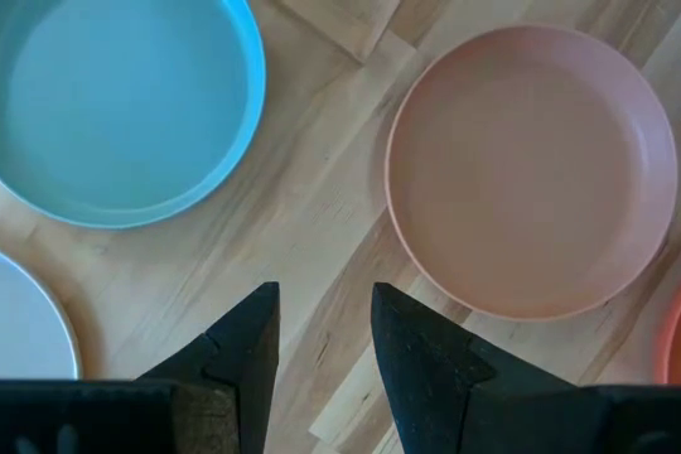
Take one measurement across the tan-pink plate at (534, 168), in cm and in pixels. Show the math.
Real span ≈ 18.7 cm
Opposite edges: (531, 25), (531, 319)
Span in pixels = 319 − 25 = 294 px
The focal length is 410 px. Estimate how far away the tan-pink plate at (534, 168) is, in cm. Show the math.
Depth = focal length × real span / span in pixels = 410 × 18.7 / 294 = 26.1 cm
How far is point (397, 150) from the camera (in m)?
0.259
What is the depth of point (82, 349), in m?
0.265
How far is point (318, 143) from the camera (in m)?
0.270
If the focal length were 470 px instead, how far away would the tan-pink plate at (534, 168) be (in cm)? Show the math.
Depth = focal length × real span / span in pixels = 470 × 18.7 / 294 = 29.9 cm
